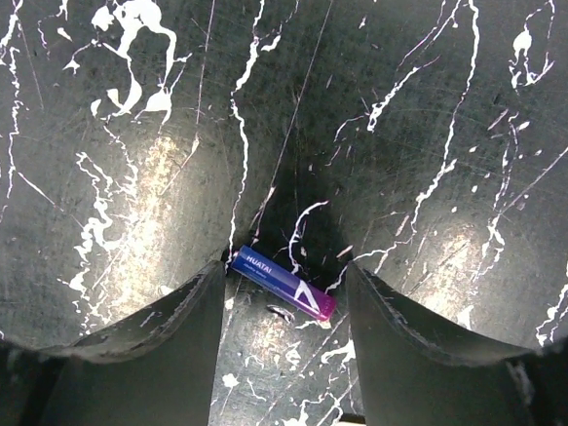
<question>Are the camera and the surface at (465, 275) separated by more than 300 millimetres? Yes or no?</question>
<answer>No.</answer>
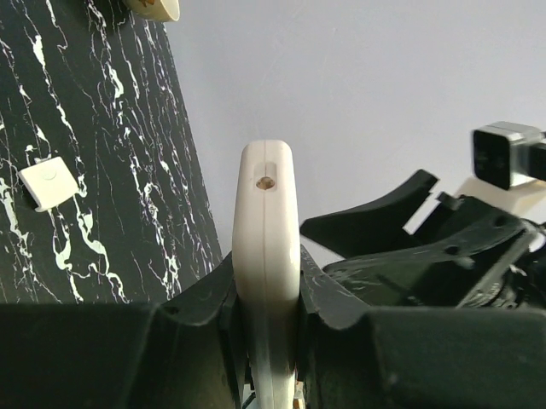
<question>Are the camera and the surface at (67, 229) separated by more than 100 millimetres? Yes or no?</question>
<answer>Yes.</answer>
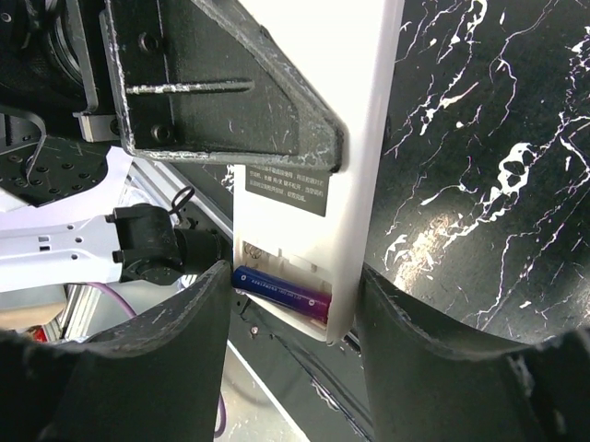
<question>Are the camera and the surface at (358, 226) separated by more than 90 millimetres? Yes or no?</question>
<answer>Yes.</answer>
